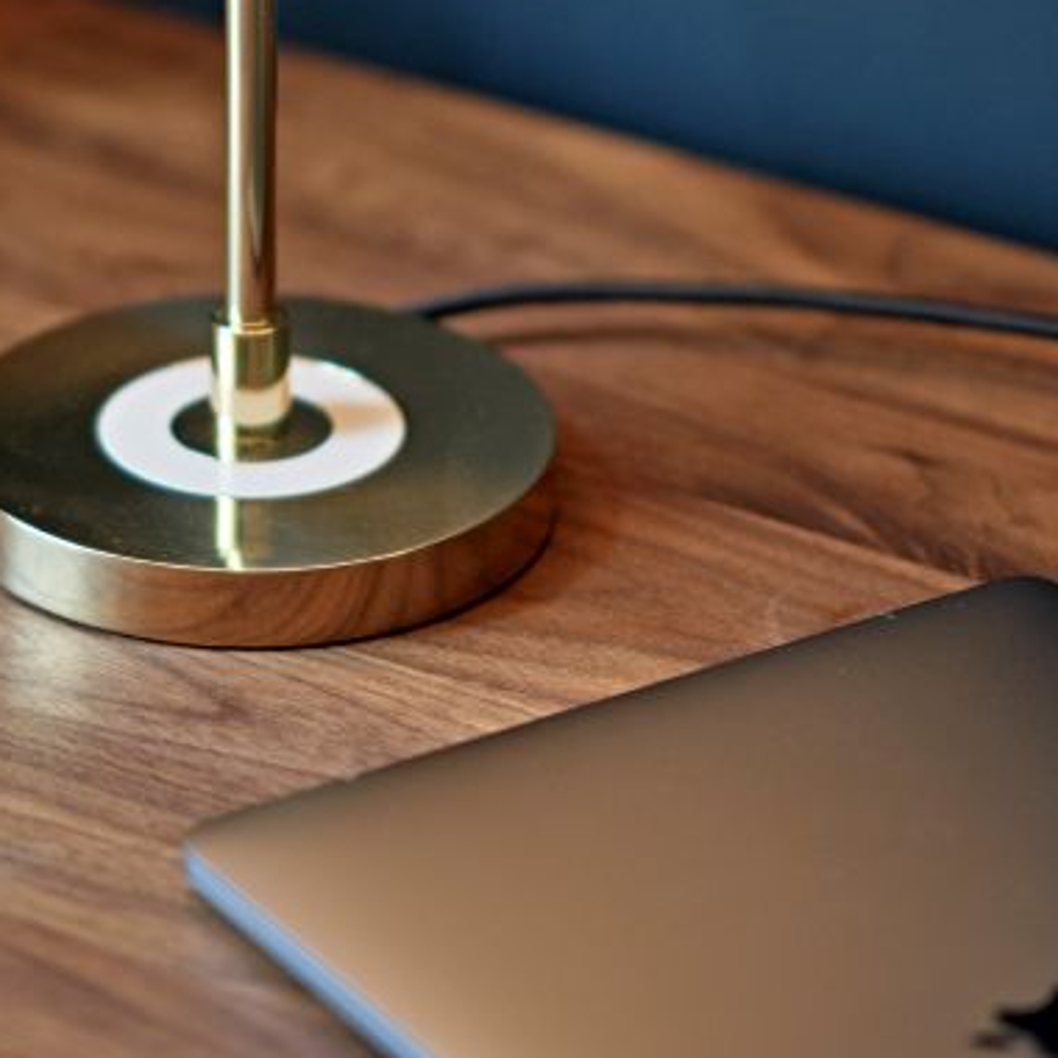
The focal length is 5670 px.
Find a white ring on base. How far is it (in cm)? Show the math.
Pixel: (285, 477)
Opposite edges: (98, 432), (405, 435)
Apparent size = √((405 - 98)² + (435 - 432)²) = 307 px
Physical size ≈ 7.8 cm
Distance from the camera = focal length · physical size / apparent size = 5670 · 7.8 / 307 = 144.1 cm
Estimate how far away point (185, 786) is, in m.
1.333
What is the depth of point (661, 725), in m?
1.335
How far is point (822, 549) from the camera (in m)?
1.425
